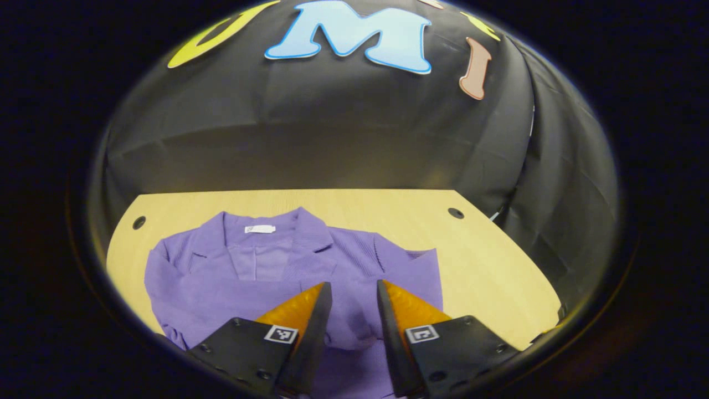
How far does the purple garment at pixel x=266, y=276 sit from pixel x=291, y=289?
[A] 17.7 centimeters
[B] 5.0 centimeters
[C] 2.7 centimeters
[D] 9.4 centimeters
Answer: B
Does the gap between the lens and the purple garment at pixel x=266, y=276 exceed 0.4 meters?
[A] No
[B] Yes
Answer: A
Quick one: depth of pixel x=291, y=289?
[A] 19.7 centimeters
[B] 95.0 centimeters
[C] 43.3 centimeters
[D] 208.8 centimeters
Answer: A
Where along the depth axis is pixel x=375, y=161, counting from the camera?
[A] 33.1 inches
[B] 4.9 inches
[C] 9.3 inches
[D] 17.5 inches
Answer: D
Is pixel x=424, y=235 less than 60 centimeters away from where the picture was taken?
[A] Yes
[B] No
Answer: A
